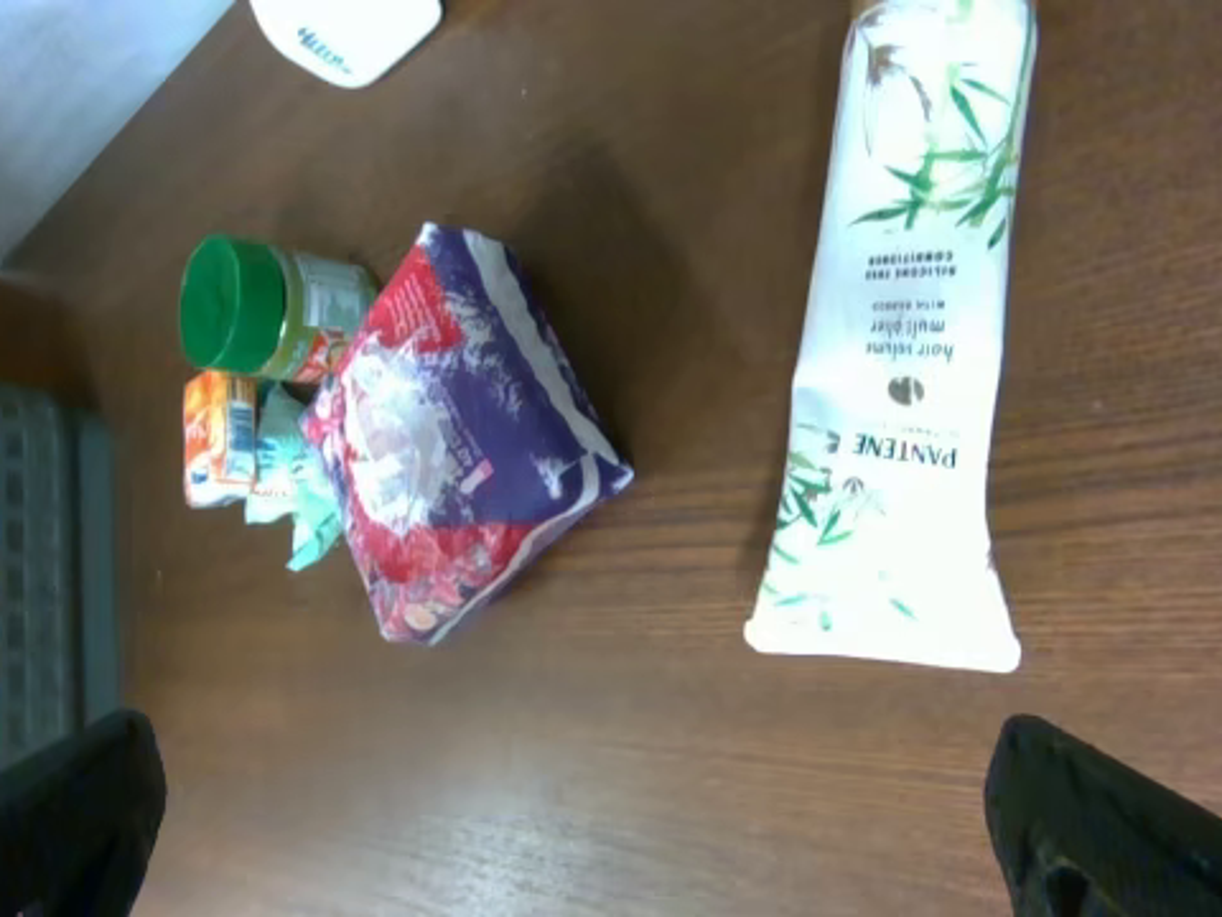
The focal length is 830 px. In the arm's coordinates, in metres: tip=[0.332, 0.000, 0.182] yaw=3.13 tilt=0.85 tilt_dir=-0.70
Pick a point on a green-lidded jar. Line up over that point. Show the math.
Green-lidded jar: pixel (271, 304)
Going straight down, the gripper lands at: (984, 619)
Offset right in the picture ≈ -0.296 m
Offset up in the picture ≈ 0.127 m
Picture right, in the arm's axes = (cos(yaw), sin(yaw)) = (cos(3.13), sin(3.13)) = (-1.000, 0.012)
Picture up, in the arm's axes = (-sin(yaw), cos(yaw)) = (-0.012, -1.000)
Move = offset right * picture right + offset up * picture up = -0.296 * (-1.000, 0.012) + 0.127 * (-0.012, -1.000) = (0.294, -0.131) m
Goal = tip + move = (0.332, 0.000) + (0.294, -0.131) = (0.626, -0.131) m
Length of the move = sqrt(0.294^2 + (-0.131)^2) = 0.322 m
Lined up before moving (within 0.02 m)? 0.322 >= 0.02, so no
